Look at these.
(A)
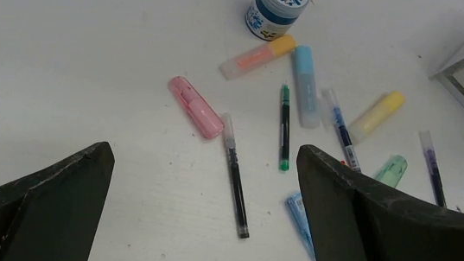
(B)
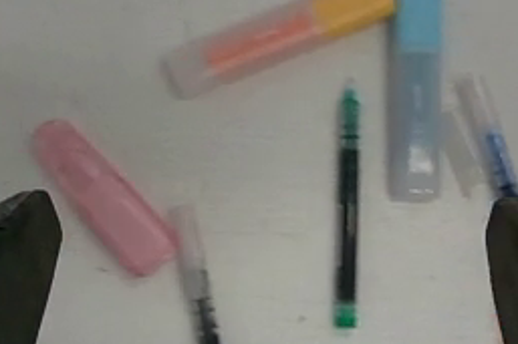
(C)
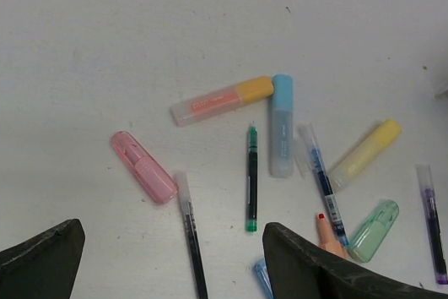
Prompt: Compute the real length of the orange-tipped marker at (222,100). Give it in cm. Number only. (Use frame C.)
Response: 11.9

